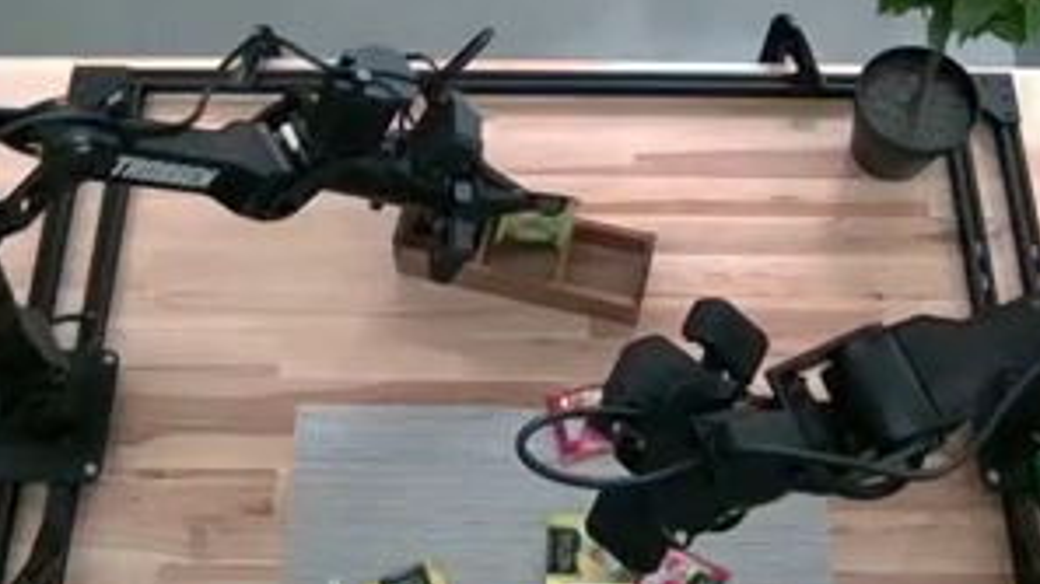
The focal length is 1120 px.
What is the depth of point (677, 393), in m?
0.690
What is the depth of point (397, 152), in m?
0.938
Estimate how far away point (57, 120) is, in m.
0.730
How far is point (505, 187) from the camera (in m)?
0.998
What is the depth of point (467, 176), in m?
0.990
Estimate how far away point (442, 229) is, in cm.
92.4
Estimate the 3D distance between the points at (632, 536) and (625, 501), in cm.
2.2
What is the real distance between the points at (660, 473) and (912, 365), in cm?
14.9
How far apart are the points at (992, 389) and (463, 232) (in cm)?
44.6
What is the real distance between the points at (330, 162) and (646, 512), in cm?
37.2
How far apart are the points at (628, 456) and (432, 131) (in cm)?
33.6
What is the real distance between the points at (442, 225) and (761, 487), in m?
0.407
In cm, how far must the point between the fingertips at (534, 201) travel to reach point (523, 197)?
1.8
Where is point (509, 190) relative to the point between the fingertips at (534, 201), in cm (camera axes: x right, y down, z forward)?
-2.2, -0.8, -2.1
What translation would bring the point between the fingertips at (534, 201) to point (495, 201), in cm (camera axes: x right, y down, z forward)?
-3.4, 0.1, -2.7
